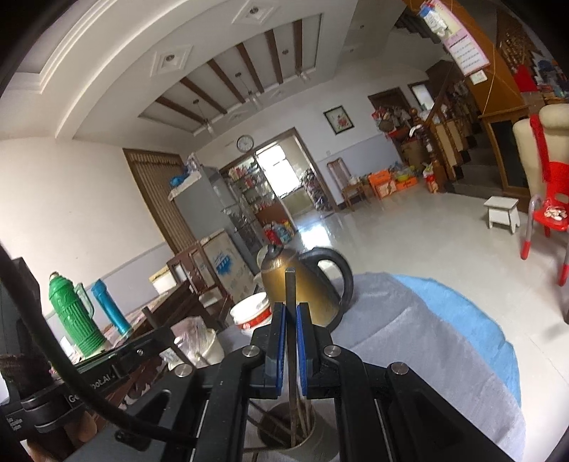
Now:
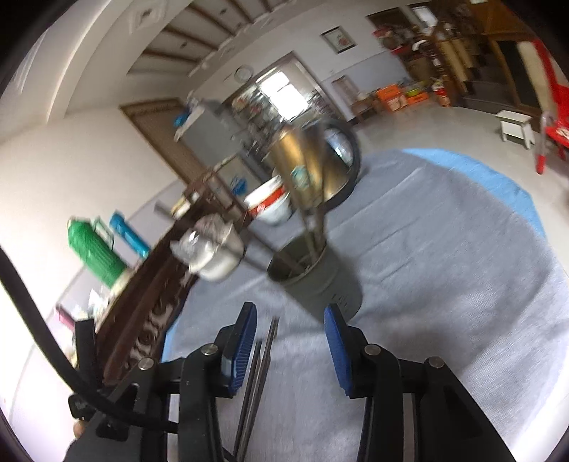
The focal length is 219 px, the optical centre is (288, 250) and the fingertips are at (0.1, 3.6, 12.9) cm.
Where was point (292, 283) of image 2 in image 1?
[282, 448]
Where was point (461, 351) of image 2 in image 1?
out of view
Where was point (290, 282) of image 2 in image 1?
[280, 450]
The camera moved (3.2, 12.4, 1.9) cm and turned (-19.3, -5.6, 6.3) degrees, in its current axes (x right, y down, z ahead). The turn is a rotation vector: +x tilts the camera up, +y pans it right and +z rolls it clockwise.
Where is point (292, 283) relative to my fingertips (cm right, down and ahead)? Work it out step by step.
In image 1: (282, 448)
Lens distortion: too large to triangulate
Depth by eye ≈ 21.6 cm
Right of the camera = (x - centre x) · depth / focal length = (292 - 288) · 21.6 / 219 = 0.4 cm
Down from the camera = (y - centre y) · depth / focal length = (283 - 250) · 21.6 / 219 = 3.3 cm
From the fingertips = (right, down, depth) - fingertips = (0.4, 3.3, 21.6) - (0.1, 3.6, 12.9) = (0.3, -0.3, 8.7) cm
Between the fingers? no
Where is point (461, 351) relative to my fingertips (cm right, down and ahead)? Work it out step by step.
In image 1: out of view, so can't triangulate
Depth by eye ≈ 13.7 cm
Right of the camera ≈ 15.9 cm
Down from the camera ≈ 9.2 cm
From the fingertips = (right, down, depth) - fingertips = (15.9, 9.2, 13.7) - (0.1, 3.6, 12.9) = (15.8, 5.6, 0.8) cm
Between the fingers? no
